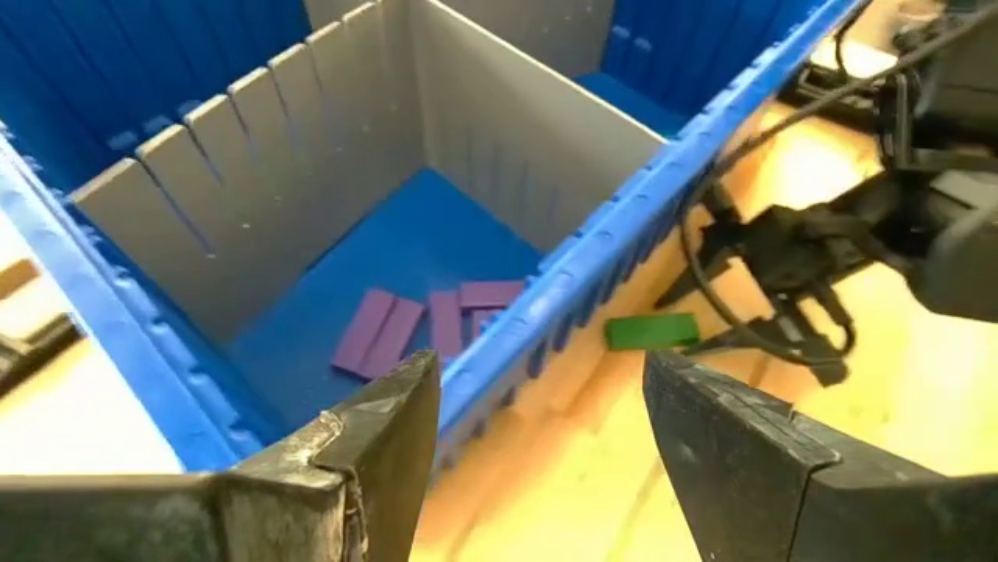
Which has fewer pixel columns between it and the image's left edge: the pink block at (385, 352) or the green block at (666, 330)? the pink block
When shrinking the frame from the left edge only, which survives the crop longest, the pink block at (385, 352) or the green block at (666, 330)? the green block
